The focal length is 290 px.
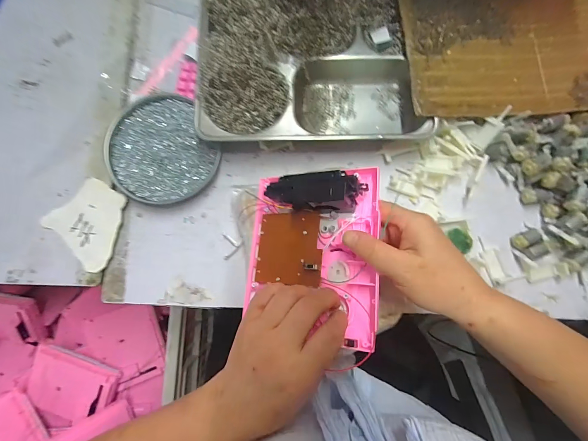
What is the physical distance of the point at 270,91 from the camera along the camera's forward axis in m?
0.34

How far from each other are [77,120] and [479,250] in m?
0.53

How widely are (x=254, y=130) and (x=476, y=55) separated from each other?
28.3cm

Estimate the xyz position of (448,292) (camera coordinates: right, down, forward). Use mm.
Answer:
(117, 55, 222)

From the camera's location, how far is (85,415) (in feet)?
1.82

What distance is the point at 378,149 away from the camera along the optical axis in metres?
0.38

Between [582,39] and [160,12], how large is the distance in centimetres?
55.3

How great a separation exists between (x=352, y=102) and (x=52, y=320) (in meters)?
0.80

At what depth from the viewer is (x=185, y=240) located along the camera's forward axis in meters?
0.36

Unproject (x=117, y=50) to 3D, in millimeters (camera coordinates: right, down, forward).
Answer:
(-234, -225, 388)

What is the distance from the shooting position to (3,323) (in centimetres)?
62.6

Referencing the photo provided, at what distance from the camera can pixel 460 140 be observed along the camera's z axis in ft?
1.17

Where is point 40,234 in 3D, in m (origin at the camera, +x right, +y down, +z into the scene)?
(-0.311, 0.018, 0.359)

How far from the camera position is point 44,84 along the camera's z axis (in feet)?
1.26

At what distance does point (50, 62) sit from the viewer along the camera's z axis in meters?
0.39

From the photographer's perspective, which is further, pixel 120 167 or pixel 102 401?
pixel 102 401

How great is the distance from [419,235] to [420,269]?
27 mm

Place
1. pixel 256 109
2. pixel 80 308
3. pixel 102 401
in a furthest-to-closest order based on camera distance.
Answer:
pixel 80 308
pixel 102 401
pixel 256 109

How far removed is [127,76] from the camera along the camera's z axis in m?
0.39

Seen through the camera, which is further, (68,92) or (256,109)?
(68,92)

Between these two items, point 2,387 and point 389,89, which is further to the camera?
point 2,387

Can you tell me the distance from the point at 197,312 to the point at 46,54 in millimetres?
526

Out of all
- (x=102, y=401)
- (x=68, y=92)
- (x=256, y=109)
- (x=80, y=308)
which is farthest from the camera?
(x=80, y=308)
